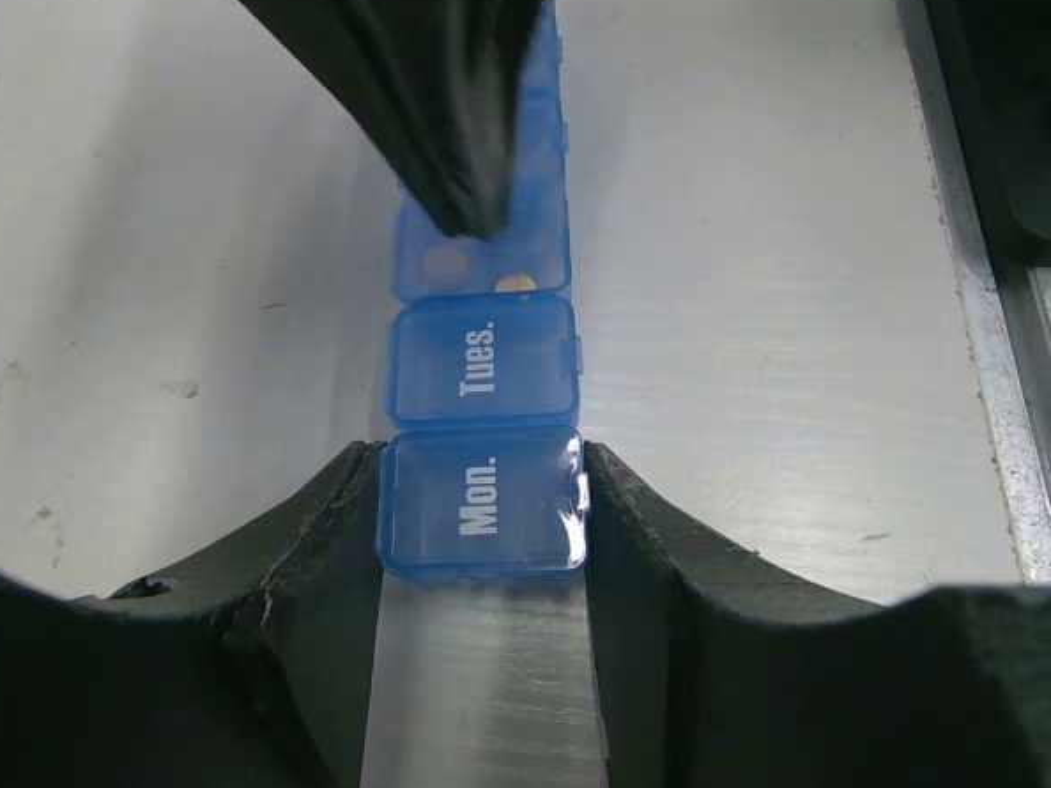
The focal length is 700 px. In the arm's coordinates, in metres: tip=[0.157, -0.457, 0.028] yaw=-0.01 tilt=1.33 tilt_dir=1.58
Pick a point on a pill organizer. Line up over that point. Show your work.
Pill organizer: at (475, 502)
Where the gripper would land: (486, 461)
Offset right in the image ~ -0.001 m
Offset up in the image ~ -0.014 m
Image right, in the arm's axes = (cos(yaw), sin(yaw)) = (cos(-0.01), sin(-0.01)) = (1.000, -0.010)
Image up, in the arm's axes = (-sin(yaw), cos(yaw)) = (0.010, 1.000)
Move = offset right * image right + offset up * image up = -0.001 * (1.000, -0.010) + (-0.014) * (0.010, 1.000) = (-0.001, -0.014) m
Target = tip + move = (0.157, -0.457) + (-0.001, -0.014) = (0.156, -0.471) m
Length of the move = sqrt((-0.001)**2 + (-0.014)**2) = 0.014 m
Lined up to begin with (within 0.02 m)? 0.014 < 0.02, so yes
